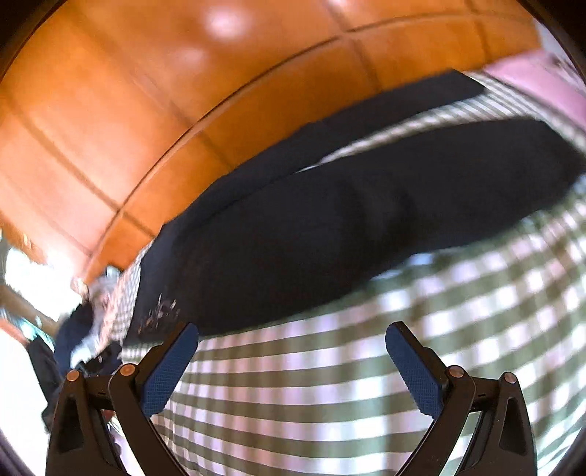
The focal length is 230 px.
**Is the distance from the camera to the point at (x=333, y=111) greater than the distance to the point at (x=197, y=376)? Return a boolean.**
True

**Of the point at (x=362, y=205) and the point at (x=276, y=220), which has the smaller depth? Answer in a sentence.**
Of the point at (x=362, y=205) and the point at (x=276, y=220), the lower depth value goes to the point at (x=362, y=205).

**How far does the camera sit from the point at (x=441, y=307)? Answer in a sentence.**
Measured from the camera, the point at (x=441, y=307) is 12.4 centimeters away.

